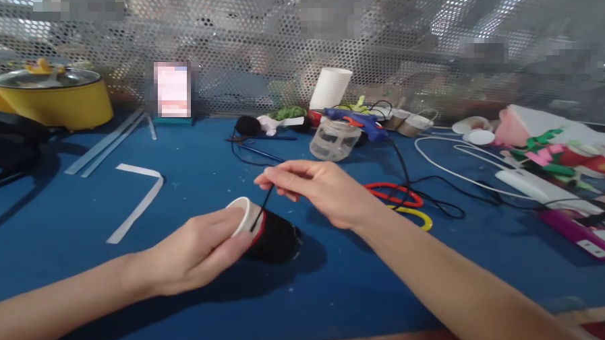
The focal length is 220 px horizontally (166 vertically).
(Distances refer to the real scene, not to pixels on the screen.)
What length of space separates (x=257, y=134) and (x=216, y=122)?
13.3 cm

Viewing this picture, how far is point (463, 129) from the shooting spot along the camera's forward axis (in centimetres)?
79.2

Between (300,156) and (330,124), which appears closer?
(330,124)

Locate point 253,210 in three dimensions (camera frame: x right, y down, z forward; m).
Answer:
(-0.048, 0.051, 0.210)

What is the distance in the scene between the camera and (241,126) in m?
0.487

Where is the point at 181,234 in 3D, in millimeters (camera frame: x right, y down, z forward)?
(-104, 74, 181)

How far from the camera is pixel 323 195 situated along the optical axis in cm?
20.5

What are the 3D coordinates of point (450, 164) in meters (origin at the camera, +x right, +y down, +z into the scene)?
(0.352, -0.023, 0.604)

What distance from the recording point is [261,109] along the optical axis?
0.619m

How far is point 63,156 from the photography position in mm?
316

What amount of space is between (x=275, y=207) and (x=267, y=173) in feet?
0.487

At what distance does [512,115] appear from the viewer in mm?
763

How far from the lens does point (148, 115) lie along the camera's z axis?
1.575 feet

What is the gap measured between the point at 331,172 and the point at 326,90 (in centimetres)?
39.3

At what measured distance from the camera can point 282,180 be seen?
0.211 meters

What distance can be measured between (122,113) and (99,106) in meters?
0.092

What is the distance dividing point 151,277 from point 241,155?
12.13 inches

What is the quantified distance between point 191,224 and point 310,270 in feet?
0.552

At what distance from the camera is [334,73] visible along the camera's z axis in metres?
0.495
